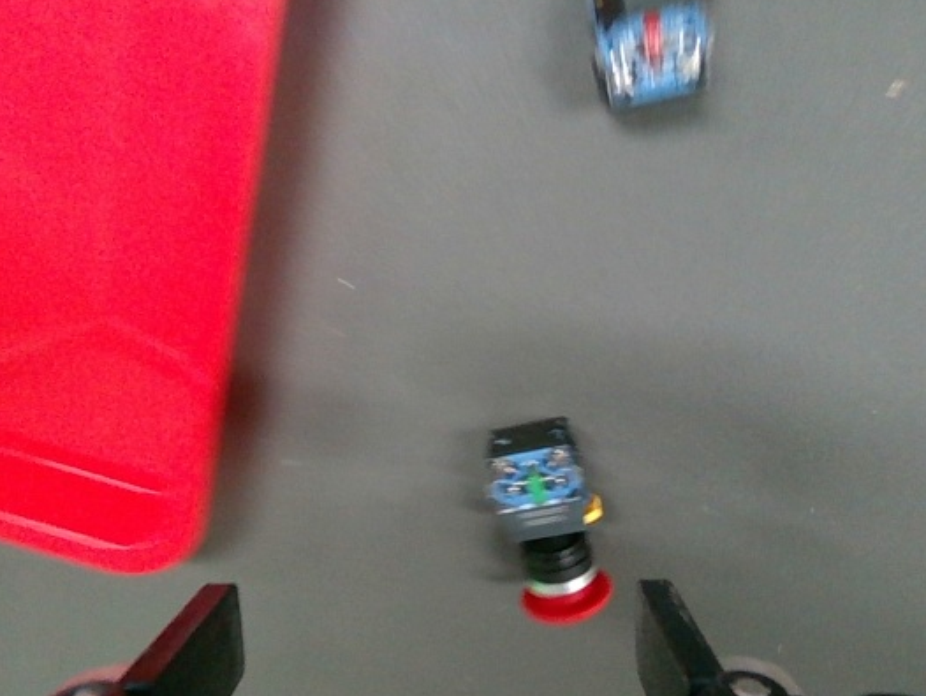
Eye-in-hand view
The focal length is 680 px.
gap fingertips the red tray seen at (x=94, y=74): 237 mm
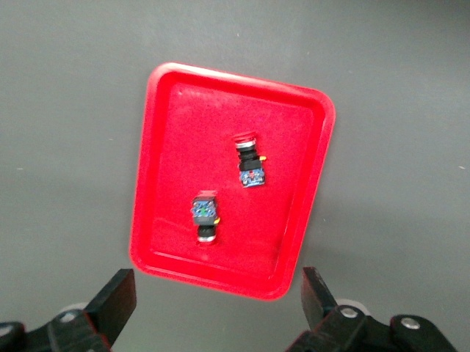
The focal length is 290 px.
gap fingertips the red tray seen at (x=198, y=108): 319 mm
